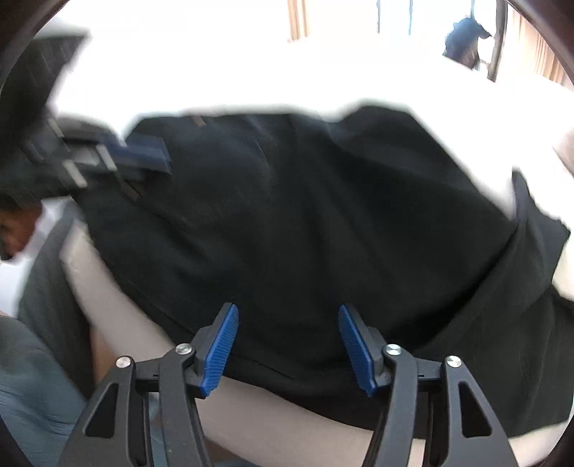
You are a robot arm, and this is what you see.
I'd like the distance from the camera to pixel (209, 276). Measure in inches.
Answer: 5.9 in
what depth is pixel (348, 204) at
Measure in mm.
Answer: 150 mm
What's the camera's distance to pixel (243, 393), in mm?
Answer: 123 mm
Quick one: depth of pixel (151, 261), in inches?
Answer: 6.0 in
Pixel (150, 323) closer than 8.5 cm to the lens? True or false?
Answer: False
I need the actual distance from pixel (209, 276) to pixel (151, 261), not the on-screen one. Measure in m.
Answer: 0.055 m
